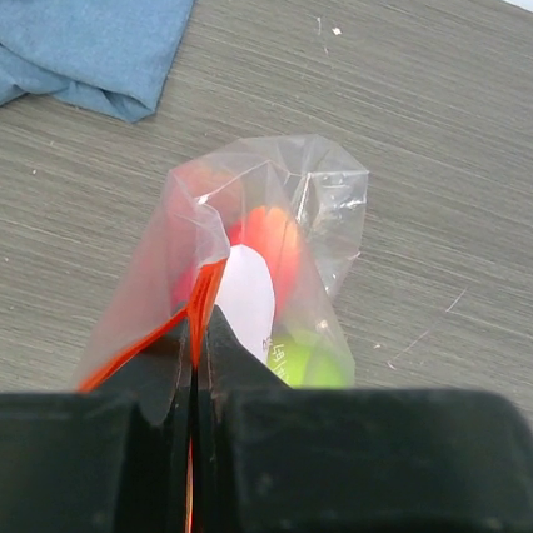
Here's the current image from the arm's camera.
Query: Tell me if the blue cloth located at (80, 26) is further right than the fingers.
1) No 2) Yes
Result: 1)
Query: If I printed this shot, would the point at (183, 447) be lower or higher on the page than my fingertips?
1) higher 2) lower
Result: 2)
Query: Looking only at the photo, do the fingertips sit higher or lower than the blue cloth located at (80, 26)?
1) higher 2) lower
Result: 2)
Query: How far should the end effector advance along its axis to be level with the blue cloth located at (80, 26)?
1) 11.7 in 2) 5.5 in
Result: 1)
